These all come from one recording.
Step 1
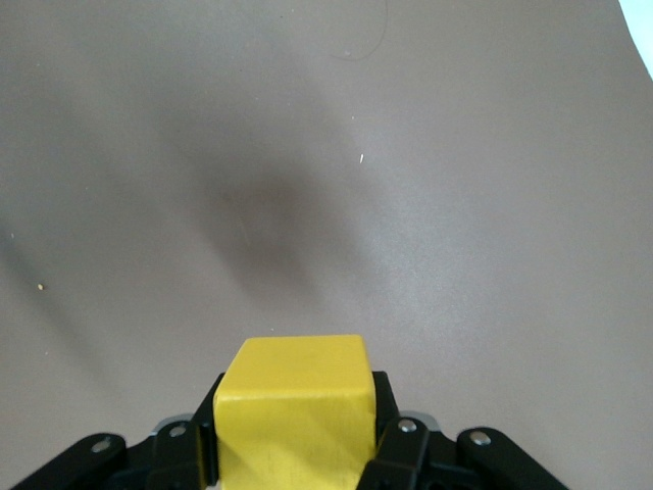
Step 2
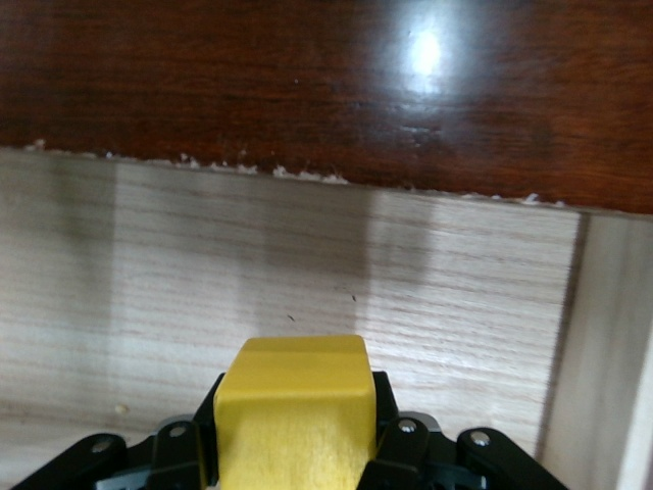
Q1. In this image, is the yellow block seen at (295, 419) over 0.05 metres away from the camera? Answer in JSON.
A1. {"estimate": true}

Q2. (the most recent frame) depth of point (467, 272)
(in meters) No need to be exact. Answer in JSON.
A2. {"estimate_m": 0.20}

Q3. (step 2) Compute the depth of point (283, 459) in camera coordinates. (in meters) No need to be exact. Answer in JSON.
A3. {"estimate_m": 0.12}

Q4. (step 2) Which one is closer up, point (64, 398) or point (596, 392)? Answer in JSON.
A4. {"estimate": "point (596, 392)"}

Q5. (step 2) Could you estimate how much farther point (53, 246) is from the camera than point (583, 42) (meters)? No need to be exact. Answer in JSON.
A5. {"estimate_m": 0.10}

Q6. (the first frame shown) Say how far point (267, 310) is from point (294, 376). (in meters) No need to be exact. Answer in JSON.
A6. {"estimate_m": 0.19}

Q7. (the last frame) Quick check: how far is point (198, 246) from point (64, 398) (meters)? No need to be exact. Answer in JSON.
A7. {"estimate_m": 0.12}

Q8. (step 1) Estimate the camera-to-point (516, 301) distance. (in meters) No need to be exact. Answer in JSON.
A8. {"estimate_m": 0.31}

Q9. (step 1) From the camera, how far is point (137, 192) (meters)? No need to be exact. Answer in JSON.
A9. {"estimate_m": 0.30}

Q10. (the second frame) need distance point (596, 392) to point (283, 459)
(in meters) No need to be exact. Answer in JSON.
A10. {"estimate_m": 0.14}

